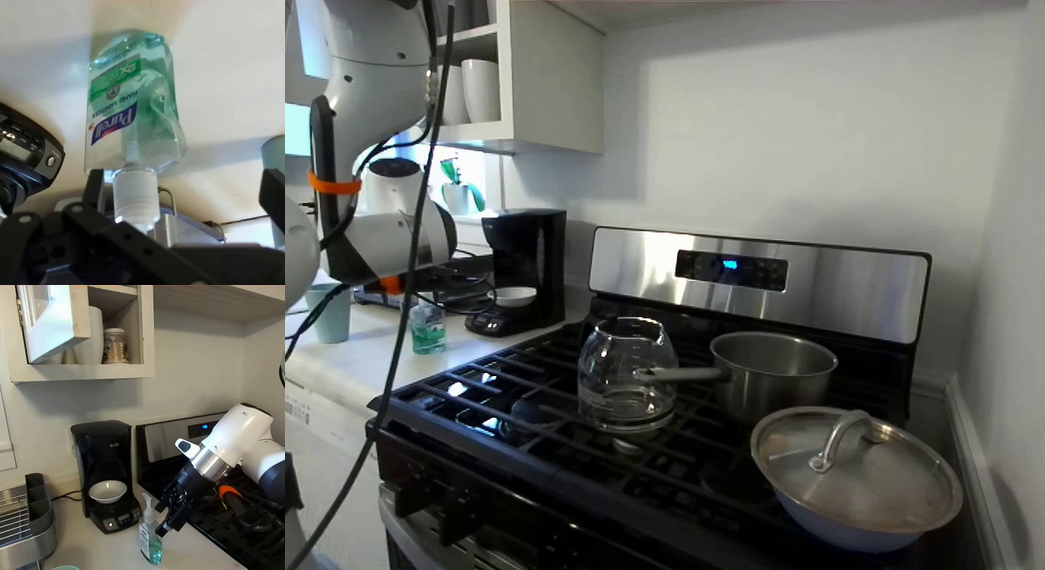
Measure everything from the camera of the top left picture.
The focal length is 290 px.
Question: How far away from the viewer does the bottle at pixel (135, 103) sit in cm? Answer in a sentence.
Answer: Along the camera's viewing axis, the bottle at pixel (135, 103) is 18.2 centimetres out.

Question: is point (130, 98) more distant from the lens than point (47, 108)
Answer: Nope.

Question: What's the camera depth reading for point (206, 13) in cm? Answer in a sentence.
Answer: As far as I can tell, point (206, 13) is 21.3 centimetres from the camera.

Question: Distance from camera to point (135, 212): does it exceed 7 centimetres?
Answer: Yep.

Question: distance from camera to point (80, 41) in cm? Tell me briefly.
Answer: Point (80, 41) sits 22.7 centimetres from the camera.

